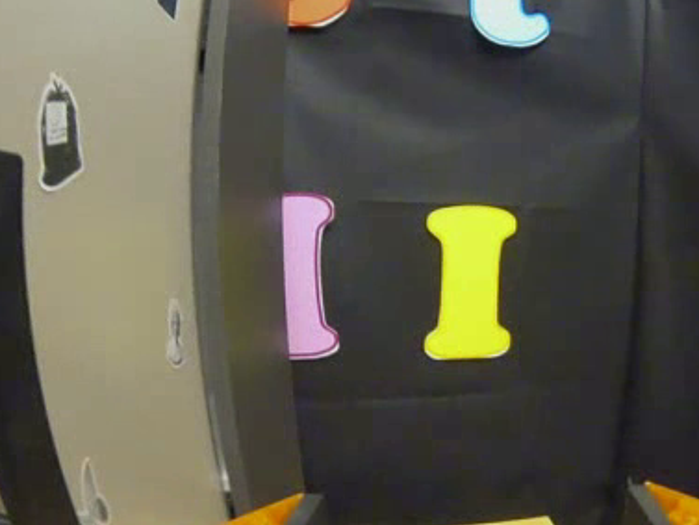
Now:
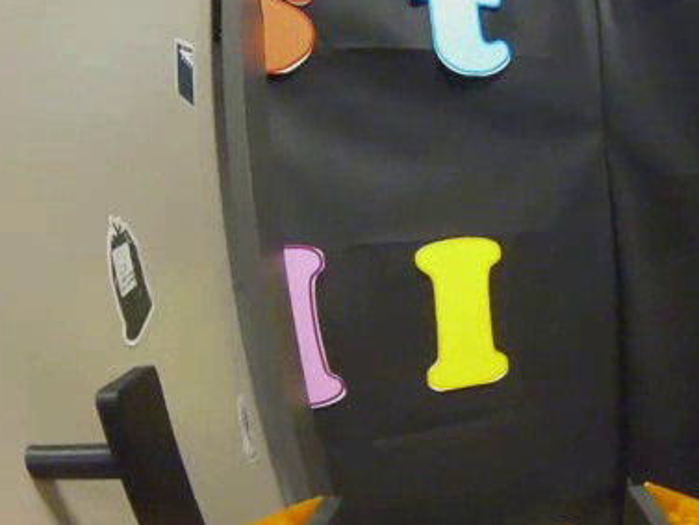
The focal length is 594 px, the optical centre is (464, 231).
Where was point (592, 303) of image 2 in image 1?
[606, 290]
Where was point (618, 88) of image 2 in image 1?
[659, 73]
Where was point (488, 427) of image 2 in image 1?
[482, 402]
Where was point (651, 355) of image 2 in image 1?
[659, 350]
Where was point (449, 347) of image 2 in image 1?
[451, 316]
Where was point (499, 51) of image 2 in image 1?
[538, 24]
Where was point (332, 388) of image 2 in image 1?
[322, 342]
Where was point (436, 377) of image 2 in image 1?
[434, 345]
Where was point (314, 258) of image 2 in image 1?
[322, 208]
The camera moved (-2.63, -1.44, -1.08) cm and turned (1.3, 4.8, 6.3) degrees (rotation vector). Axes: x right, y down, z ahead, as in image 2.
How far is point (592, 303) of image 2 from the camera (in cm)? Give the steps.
Match in image 1: (606, 290)
Lens distortion: too large to triangulate
Depth by eye ≈ 49.9 cm
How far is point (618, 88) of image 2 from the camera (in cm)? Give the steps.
Match in image 1: (659, 73)
Lens distortion: too large to triangulate
Depth by eye ≈ 50.9 cm
